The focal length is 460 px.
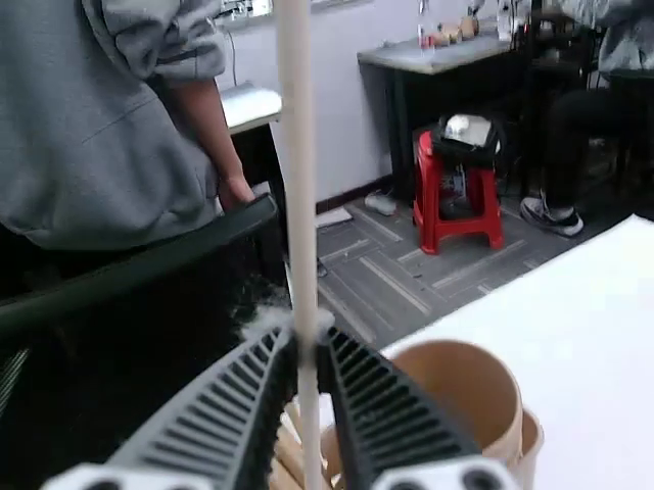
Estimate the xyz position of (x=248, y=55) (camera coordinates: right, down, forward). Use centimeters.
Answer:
(-35.2, -84.8, 207.3)

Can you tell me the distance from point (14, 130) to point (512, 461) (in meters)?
0.686

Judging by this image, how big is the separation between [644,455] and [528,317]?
176mm

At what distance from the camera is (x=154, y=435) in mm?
85

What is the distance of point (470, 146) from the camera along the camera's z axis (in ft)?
5.736

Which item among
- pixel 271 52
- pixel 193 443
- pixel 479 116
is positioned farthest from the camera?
pixel 271 52

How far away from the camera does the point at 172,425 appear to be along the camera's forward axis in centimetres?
8.7

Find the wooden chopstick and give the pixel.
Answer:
(297, 153)

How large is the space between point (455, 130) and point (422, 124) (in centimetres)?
40.5

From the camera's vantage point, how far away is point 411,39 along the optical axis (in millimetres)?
2281

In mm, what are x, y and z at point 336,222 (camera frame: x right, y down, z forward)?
(47, -116, 2349)

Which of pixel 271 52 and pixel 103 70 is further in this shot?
pixel 271 52

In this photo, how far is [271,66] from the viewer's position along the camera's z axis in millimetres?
2125

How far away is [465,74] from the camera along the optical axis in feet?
7.082

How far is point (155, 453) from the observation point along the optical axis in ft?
0.267

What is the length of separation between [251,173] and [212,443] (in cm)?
182.5

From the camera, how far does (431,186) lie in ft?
6.222

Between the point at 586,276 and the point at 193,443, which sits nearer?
the point at 193,443
